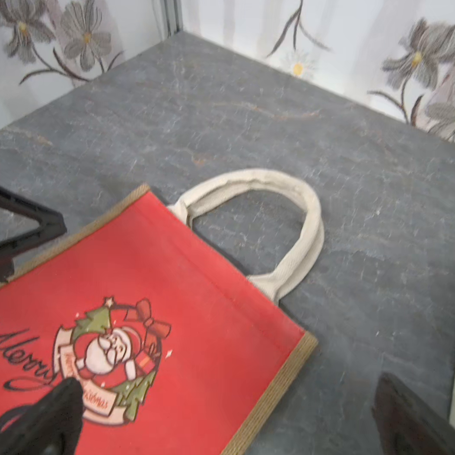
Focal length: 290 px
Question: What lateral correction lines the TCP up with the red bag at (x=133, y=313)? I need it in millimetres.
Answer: 94 millimetres left

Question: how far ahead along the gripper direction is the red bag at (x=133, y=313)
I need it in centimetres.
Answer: 16.4 centimetres

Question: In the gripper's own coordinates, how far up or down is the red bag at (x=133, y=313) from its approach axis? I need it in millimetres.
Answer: 113 millimetres down

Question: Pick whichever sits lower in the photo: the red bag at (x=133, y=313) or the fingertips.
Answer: the fingertips

